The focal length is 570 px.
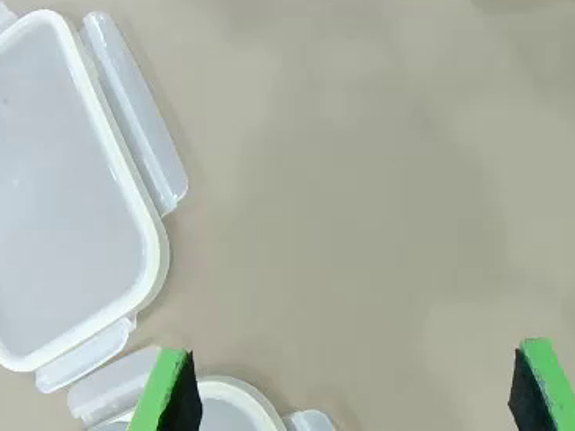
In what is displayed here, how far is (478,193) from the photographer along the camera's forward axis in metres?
0.242

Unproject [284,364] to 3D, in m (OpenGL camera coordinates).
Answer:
(-0.002, -0.068, -0.254)

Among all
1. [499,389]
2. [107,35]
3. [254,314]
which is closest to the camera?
[499,389]

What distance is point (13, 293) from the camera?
288mm

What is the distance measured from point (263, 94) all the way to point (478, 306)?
0.459ft

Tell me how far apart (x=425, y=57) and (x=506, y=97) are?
4.3 centimetres

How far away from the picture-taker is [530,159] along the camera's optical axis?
0.780ft

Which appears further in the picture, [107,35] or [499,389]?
[107,35]

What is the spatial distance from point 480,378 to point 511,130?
11.3 centimetres

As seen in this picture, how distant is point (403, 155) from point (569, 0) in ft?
0.379

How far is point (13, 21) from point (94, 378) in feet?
0.703

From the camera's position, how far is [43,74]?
295 millimetres

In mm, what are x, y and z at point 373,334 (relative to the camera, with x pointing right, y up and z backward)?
(38, -53, -247)

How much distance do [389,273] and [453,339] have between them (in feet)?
0.135

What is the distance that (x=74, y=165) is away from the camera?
0.933 ft

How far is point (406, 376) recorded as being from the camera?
241 millimetres

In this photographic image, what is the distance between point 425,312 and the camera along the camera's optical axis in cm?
24.2

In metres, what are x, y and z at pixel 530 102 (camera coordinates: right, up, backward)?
(0.110, 0.052, -0.240)

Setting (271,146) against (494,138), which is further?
(271,146)

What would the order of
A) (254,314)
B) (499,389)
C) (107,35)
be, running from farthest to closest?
1. (107,35)
2. (254,314)
3. (499,389)

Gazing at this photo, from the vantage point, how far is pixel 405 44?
25.6 centimetres

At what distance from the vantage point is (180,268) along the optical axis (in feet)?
0.886
